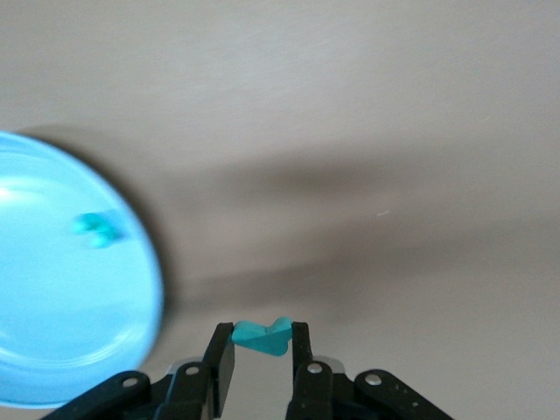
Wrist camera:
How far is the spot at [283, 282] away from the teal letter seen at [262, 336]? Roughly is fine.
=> 9 centimeters
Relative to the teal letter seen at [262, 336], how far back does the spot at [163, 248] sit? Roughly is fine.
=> 9 centimeters
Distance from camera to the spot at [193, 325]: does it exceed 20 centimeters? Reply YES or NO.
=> YES
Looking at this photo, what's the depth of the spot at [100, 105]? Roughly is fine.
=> 21 centimeters
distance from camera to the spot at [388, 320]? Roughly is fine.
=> 25 centimeters
